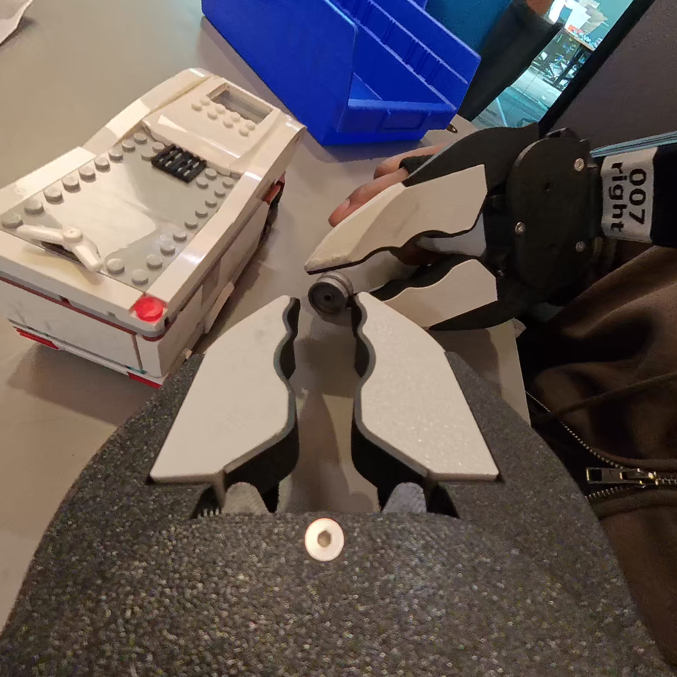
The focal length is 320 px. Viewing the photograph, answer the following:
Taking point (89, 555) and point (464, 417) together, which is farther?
point (464, 417)

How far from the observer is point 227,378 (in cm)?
8.5

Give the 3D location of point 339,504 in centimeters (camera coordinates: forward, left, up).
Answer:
(16.5, 0.0, -8.2)

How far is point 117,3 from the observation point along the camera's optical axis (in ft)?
1.019

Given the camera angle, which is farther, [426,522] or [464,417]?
[464,417]

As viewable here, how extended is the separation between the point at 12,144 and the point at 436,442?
291mm

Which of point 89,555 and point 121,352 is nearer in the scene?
point 89,555

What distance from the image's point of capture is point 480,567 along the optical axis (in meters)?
0.049

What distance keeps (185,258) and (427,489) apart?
0.343ft

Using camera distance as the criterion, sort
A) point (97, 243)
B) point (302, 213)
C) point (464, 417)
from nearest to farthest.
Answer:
point (464, 417)
point (97, 243)
point (302, 213)

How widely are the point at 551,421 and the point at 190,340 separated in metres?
0.263

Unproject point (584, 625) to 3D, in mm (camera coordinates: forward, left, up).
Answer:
(45, -32, -37)

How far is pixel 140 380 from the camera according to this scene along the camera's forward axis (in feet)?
0.465

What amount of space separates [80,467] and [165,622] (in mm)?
123

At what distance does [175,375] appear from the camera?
85 millimetres

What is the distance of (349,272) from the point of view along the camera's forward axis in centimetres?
25.0

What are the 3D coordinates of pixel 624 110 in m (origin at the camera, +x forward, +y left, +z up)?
(0.562, -0.502, 0.404)

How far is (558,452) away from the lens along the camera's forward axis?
247mm

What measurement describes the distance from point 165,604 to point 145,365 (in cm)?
10.2

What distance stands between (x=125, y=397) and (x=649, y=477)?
0.926 ft

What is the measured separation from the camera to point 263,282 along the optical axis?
0.213m

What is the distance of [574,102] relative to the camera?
60.0 centimetres

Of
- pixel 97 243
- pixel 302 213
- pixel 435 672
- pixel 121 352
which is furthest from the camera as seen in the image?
pixel 302 213
